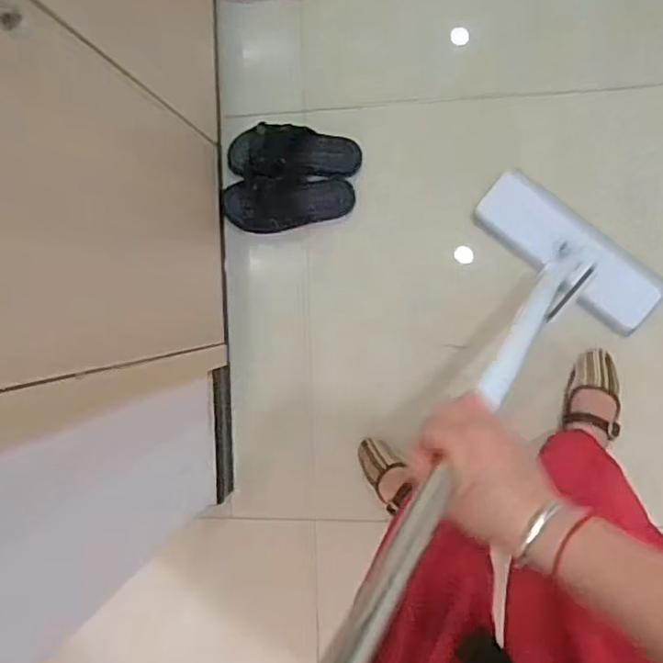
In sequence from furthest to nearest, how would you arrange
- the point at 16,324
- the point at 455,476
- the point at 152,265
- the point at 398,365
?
the point at 398,365, the point at 152,265, the point at 16,324, the point at 455,476

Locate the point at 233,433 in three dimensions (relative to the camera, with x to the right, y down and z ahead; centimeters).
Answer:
(-19.5, 20.5, 124.9)

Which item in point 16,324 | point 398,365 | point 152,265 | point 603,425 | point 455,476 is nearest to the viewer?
point 455,476

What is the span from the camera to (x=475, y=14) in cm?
124.5

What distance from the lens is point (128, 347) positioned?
2.589ft

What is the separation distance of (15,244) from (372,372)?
2.428 feet

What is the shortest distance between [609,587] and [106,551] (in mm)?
575

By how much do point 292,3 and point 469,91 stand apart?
39.8 centimetres

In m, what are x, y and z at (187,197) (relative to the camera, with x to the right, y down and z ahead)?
(-0.218, -0.203, 0.949)

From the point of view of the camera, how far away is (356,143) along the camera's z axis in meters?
1.150

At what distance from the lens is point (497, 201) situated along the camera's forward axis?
3.711 ft

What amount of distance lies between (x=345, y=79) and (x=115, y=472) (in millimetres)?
877

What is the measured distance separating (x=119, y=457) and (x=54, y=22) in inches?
19.10

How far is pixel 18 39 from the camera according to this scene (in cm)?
59.3

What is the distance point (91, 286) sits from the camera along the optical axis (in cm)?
72.9

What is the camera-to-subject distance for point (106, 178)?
0.747 m

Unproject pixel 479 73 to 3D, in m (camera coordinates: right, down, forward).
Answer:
(0.306, -0.532, 1.291)

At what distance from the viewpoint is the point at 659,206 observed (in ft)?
3.576

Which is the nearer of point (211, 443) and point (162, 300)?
point (162, 300)

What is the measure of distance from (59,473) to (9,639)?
0.519 ft

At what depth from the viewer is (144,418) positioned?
82.3 centimetres

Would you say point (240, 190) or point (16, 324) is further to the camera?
point (240, 190)

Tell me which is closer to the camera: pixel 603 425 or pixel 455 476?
pixel 455 476
